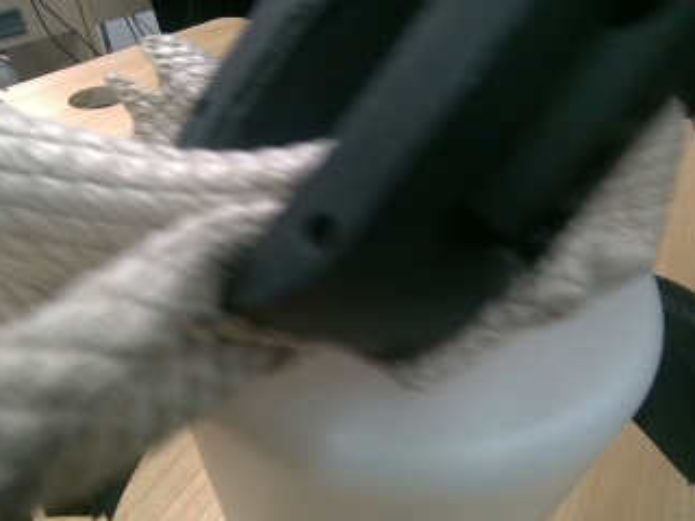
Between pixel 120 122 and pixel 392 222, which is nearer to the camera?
pixel 392 222

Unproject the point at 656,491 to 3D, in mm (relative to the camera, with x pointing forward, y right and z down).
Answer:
(169, 110, 82)

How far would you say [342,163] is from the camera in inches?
1.39

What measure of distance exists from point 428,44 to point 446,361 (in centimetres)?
3.4

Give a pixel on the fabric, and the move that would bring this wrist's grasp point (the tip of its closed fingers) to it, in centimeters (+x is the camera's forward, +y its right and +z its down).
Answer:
(14, 270), offset (-7.7, -3.3, -0.7)

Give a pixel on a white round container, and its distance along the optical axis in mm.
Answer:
[483,435], 54 mm

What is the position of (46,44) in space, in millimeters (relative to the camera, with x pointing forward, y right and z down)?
(1438, -941, -676)

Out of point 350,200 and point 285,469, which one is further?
point 285,469

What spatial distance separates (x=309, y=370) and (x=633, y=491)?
0.169m

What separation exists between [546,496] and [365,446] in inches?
1.13

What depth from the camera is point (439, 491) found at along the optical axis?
5.3 centimetres

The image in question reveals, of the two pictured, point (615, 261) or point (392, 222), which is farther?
point (615, 261)

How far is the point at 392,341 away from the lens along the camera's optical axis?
4.5cm

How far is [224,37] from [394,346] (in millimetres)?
557

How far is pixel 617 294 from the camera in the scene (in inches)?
2.73

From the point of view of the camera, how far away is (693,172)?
33.2cm

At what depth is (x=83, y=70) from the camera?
0.446 m

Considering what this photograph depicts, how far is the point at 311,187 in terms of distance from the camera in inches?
1.42

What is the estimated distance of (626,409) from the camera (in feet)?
0.200
